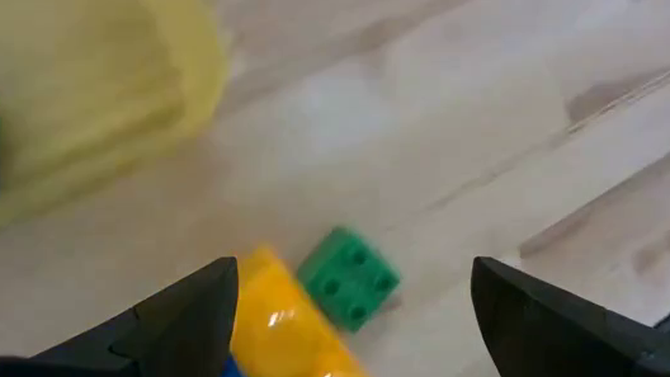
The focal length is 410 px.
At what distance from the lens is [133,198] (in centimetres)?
16.2

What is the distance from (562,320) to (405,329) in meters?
0.139

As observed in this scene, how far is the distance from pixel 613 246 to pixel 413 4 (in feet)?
0.589

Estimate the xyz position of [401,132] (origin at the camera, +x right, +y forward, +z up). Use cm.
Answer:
(3.1, 19.5, 2.6)

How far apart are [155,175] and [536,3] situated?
0.660ft

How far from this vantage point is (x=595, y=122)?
0.757 ft

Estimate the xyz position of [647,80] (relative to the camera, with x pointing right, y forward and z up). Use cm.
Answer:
(17.7, 24.0, 6.1)

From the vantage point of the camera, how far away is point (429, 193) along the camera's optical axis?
7.96 inches

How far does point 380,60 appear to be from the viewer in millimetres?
190

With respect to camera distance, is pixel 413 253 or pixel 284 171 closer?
pixel 284 171

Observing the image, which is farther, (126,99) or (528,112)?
(528,112)

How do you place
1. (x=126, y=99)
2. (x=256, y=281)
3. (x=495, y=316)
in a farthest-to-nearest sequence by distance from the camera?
1. (x=126, y=99)
2. (x=256, y=281)
3. (x=495, y=316)

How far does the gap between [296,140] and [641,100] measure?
202mm

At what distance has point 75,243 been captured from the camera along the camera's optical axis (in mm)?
156

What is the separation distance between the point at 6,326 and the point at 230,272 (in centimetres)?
11.9

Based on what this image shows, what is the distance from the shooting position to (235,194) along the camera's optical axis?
0.174 m

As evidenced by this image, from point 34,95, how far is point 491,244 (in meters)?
0.213

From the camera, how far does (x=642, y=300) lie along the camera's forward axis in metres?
0.252

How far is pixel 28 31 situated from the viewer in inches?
5.77

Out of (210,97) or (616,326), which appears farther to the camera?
(210,97)

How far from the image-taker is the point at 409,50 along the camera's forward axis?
7.64 inches

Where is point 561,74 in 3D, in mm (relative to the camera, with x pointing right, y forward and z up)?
(119, 221, 60)

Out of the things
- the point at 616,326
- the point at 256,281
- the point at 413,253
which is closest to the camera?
the point at 616,326
